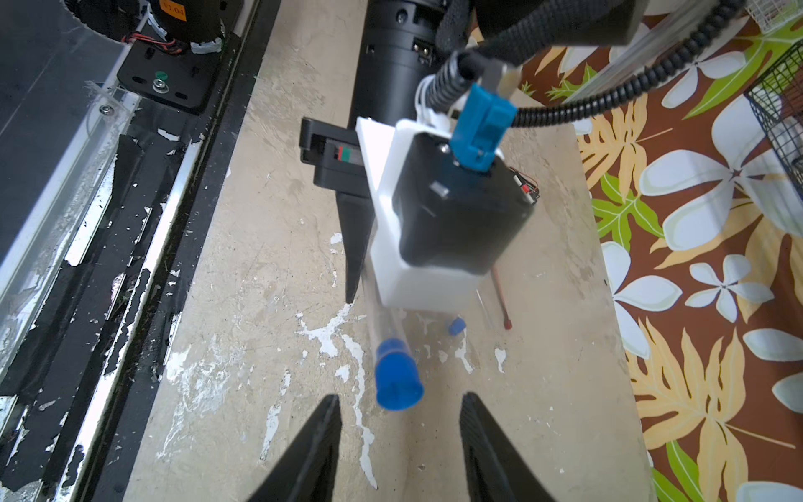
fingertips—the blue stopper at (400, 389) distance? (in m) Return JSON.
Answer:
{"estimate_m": 0.006}
